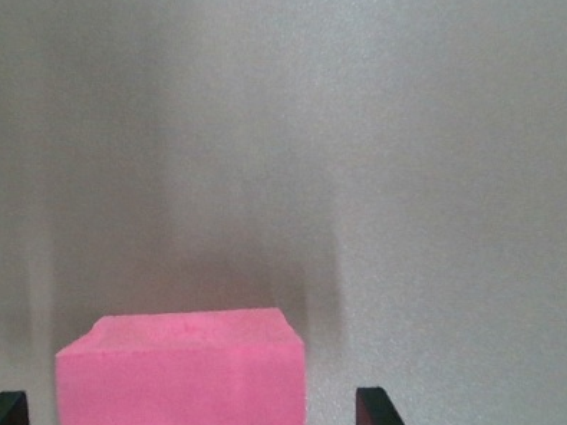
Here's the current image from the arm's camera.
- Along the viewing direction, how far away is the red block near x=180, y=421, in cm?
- 12.7 cm
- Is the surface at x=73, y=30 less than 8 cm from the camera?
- no
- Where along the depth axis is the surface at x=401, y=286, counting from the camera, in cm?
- 19.6 cm
